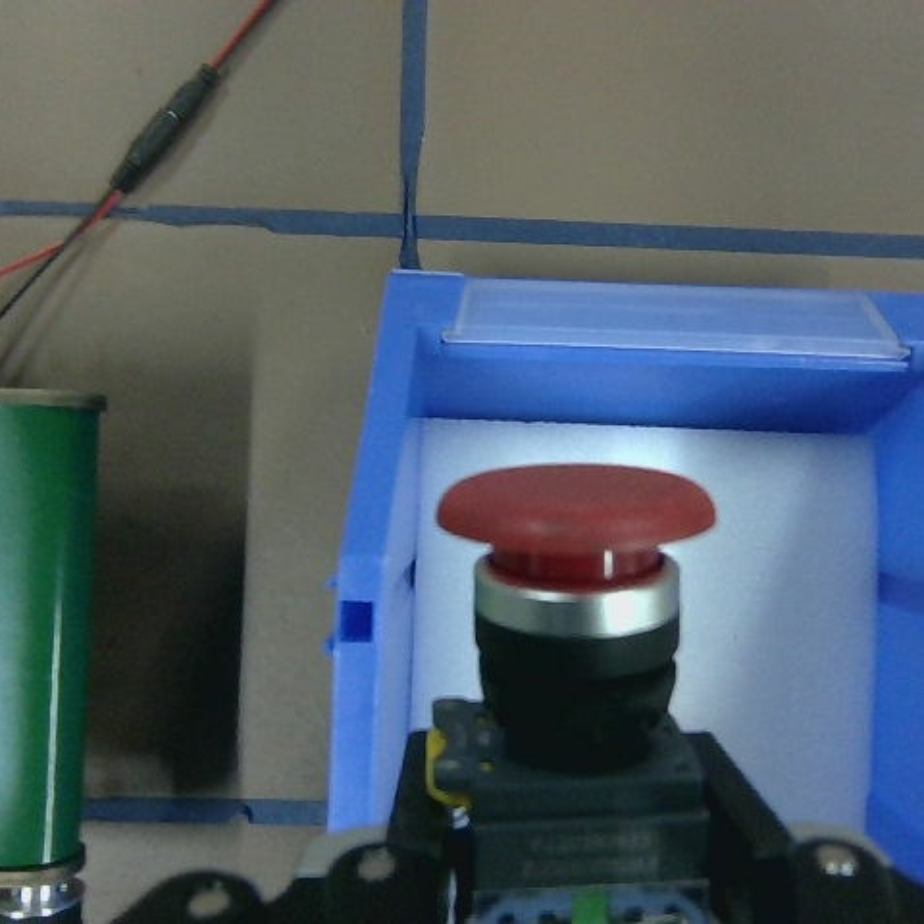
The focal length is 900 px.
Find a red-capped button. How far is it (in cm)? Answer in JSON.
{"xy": [561, 524], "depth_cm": 13.4}
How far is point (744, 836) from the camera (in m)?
0.120
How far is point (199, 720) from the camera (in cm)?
36.1
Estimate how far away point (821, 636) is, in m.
0.339
